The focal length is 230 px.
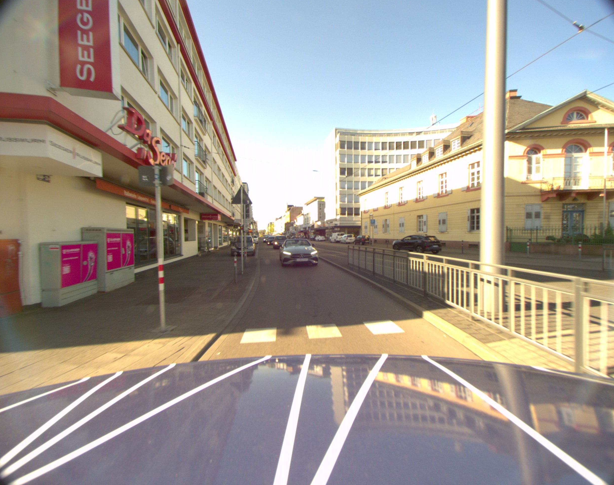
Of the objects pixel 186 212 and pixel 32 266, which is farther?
pixel 186 212

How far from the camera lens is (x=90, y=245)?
19.3 feet

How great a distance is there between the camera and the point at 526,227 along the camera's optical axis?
1701 centimetres

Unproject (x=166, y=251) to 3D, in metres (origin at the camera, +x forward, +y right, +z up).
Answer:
(12.25, -7.55, -0.50)

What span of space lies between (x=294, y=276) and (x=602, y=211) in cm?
1959

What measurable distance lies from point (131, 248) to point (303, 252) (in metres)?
6.55

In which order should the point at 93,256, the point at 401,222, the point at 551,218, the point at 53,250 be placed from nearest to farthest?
the point at 53,250, the point at 93,256, the point at 551,218, the point at 401,222

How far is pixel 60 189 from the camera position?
5384 mm

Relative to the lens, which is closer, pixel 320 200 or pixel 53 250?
pixel 53 250

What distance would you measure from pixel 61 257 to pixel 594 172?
2937cm

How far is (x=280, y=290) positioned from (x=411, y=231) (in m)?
25.5

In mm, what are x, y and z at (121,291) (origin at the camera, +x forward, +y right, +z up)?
(6779, -5488, -1450)

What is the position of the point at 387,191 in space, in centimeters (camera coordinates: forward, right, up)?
(3342, 1206, 759)

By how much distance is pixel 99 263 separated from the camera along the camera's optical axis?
5.95 m

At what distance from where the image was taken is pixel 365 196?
132ft

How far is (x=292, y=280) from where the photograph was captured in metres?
8.65

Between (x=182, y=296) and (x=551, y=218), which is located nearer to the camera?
(x=182, y=296)

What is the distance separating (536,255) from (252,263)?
19.0 metres

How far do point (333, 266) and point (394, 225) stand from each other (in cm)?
2359

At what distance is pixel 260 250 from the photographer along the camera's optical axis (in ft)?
82.3

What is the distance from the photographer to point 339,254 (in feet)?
61.6

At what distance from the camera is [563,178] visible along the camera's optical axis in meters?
16.7

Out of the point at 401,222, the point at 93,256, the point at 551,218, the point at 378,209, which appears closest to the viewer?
the point at 93,256
